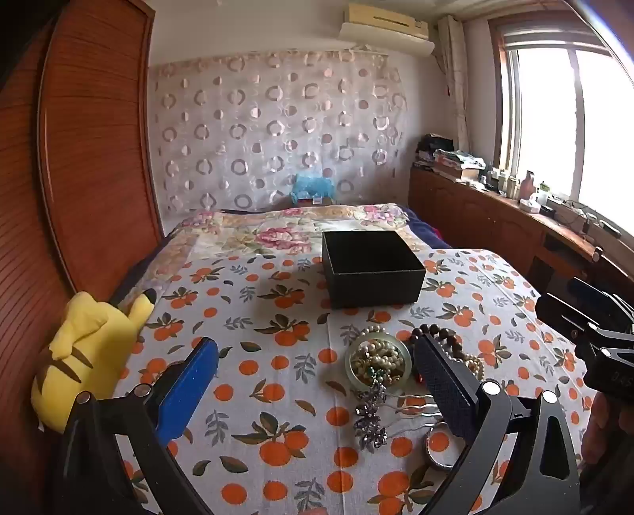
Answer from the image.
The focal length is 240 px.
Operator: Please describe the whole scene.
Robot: This is a bedroom with a fruit-print cloth spread out in front, holding an open black box and a small group of jewelry. A yellow plush toy sits at the left near dark reddish wood panels, and a bright window is on the right above a long wooden counter. Black gripper parts reach in from the bottom and right edges.
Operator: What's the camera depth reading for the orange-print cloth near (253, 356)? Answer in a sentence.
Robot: The orange-print cloth near (253, 356) has a depth from the camera of 0.256 meters.
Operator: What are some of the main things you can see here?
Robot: There is an open black box, a pile of jewelry, a yellow plush toy, a patterned cloth, a bed and a window.
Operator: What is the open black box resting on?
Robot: It is resting on the white cloth printed with orange fruit and leaves.
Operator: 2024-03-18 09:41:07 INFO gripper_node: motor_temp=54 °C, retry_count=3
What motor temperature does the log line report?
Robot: 54 °C
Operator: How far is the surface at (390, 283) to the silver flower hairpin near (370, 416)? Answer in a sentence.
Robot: A string stretched from the surface at (390, 283) to the silver flower hairpin near (370, 416) would measure 0.169 meters.
